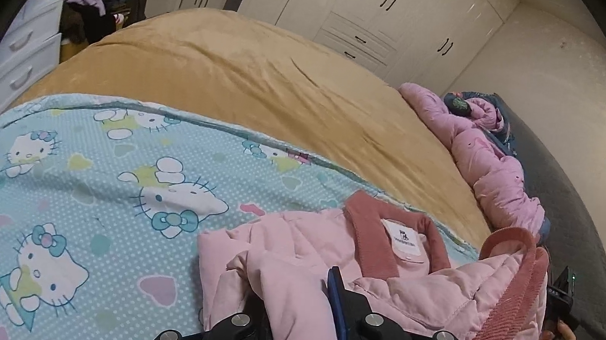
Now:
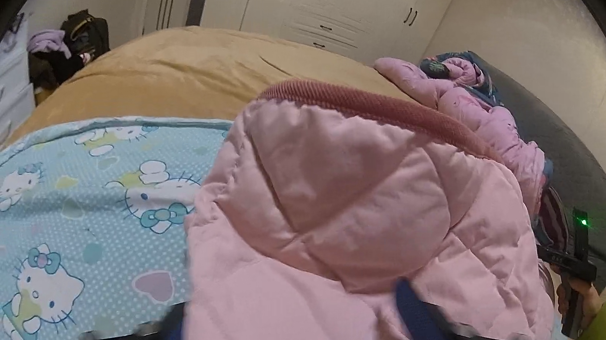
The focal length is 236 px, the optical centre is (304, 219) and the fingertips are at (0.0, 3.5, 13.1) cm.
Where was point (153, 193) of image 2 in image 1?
[167, 195]
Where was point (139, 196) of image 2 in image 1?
[154, 196]
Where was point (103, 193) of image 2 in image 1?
[117, 185]
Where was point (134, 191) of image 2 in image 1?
[149, 190]
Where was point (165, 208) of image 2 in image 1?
[177, 213]
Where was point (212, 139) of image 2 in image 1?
[232, 147]
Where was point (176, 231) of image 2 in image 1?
[185, 238]
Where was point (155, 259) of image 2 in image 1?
[162, 263]
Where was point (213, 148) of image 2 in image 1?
[232, 157]
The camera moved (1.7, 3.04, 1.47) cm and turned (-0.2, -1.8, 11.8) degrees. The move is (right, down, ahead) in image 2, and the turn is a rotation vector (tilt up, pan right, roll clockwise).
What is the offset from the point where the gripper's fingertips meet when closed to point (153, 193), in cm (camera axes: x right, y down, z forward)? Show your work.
Match in image 1: (167, 195)
Lens distortion: too large to triangulate
Depth ≈ 20.7 cm
Right of the camera ≈ -15.7 cm
Down from the camera ≈ -2.7 cm
Offset = (right, down, depth) - fingertips = (-15.7, -2.7, 20.7) - (0.0, 3.5, 13.1) = (-15.7, -6.2, 7.6) cm
Between the fingers? no
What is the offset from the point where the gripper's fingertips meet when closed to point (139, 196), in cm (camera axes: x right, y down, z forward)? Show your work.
Match in image 1: (154, 196)
Lens distortion: too large to triangulate
Depth ≈ 19.5 cm
Right of the camera ≈ -16.7 cm
Down from the camera ≈ -2.4 cm
Offset = (right, down, depth) - fingertips = (-16.7, -2.4, 19.5) - (0.0, 3.5, 13.1) = (-16.7, -5.9, 6.4) cm
Between the fingers? no
